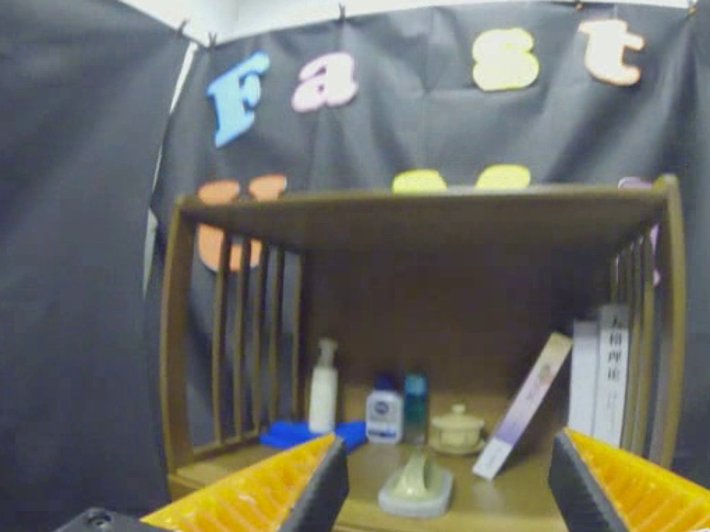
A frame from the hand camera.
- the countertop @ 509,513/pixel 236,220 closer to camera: The countertop @ 509,513.
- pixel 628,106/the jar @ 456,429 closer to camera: The jar @ 456,429.
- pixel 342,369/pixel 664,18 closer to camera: Pixel 342,369.
